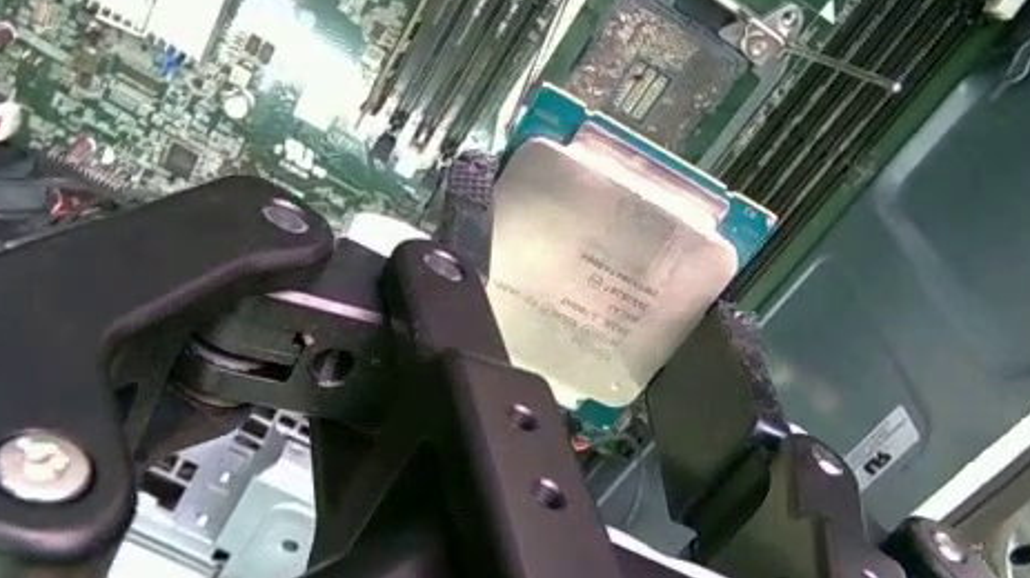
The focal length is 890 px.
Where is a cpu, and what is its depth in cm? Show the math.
Pixel: (612, 267)
Opposite edges: (492, 202), (696, 324)
Size in pixels = sqrt((696 - 492)**2 + (324 - 202)**2) = 238 px
Real size ~ 4.1 cm
Distance = focal length * real size / size in pixels = 890 * 4.1 / 238 = 15.3 cm
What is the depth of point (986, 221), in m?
0.261
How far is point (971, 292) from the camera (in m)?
0.251
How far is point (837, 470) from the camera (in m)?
0.121
